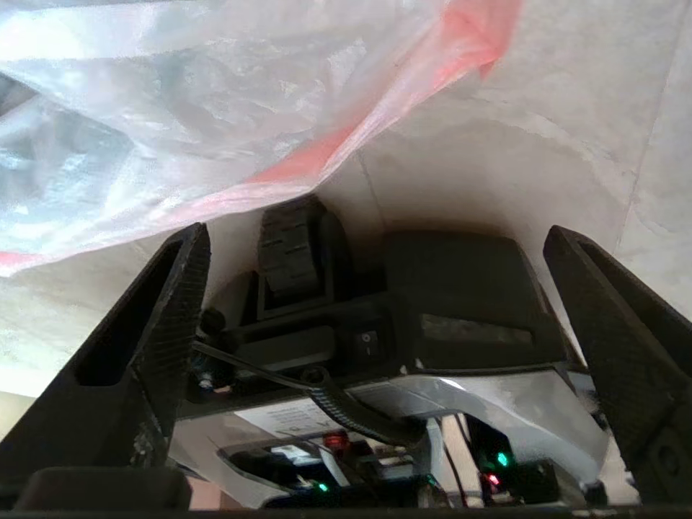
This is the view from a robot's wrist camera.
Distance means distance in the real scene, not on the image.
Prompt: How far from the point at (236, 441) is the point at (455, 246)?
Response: 313 millimeters

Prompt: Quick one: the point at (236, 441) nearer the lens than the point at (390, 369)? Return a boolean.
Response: false

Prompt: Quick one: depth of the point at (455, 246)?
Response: 534 millimeters

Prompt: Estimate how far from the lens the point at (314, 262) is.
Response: 454 millimeters

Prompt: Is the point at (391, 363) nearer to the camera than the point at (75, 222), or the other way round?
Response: the point at (75, 222)

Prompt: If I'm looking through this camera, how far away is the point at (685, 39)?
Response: 406 millimeters

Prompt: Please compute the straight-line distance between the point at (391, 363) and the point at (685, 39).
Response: 384 millimeters

